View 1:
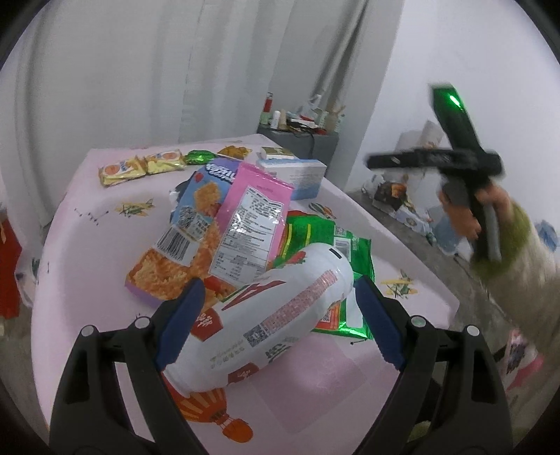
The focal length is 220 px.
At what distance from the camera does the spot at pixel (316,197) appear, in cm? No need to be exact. ~42 cm
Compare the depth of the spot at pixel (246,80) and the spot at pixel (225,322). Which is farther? The spot at pixel (246,80)
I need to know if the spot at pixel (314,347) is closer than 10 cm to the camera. No
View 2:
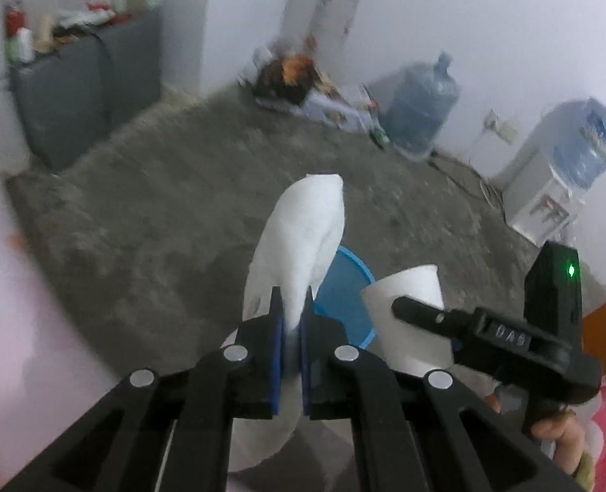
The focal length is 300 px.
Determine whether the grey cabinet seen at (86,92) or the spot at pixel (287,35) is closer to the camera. The grey cabinet seen at (86,92)
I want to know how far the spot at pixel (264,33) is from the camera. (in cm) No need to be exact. ~116 cm
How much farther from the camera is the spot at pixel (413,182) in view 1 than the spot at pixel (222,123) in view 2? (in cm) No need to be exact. 40 cm
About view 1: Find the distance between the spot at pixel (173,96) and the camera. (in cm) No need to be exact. ~72 cm
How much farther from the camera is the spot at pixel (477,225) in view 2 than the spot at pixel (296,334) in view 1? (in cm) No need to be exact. 96 cm
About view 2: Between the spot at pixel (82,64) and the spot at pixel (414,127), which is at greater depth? The spot at pixel (414,127)
